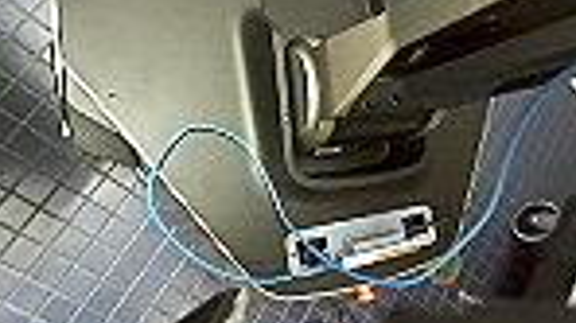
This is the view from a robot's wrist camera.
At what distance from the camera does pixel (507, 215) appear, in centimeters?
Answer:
~112.6 cm
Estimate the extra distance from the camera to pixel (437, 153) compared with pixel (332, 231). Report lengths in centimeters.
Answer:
~8.1 cm
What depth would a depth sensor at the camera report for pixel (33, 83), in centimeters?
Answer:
~59.8 cm
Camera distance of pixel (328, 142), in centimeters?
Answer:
~39.3 cm
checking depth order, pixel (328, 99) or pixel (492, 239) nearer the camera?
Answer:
pixel (328, 99)
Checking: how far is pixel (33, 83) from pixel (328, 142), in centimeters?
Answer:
~53.9 cm
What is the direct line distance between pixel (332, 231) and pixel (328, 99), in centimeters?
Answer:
~17.4 cm
